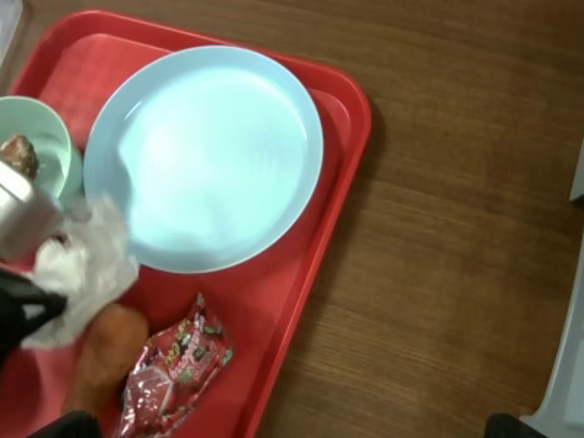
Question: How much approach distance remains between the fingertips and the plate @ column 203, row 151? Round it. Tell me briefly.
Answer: The gripper's remaining advance to be level with the plate @ column 203, row 151 is 30 centimeters.

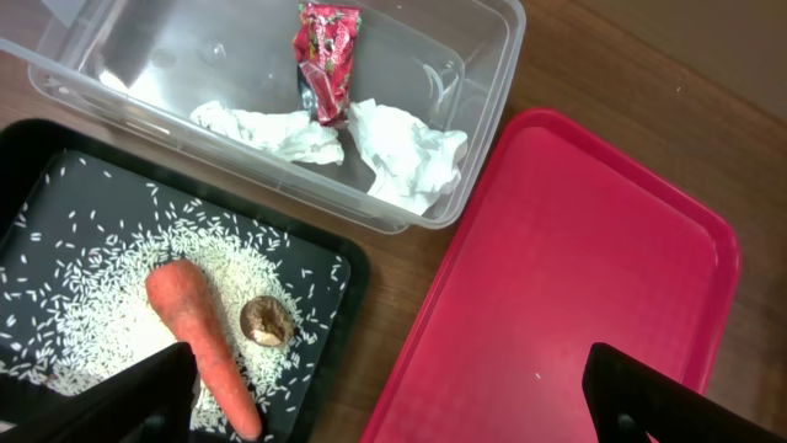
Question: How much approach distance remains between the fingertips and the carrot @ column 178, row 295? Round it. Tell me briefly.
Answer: The gripper's remaining advance to be level with the carrot @ column 178, row 295 is 16 centimeters.

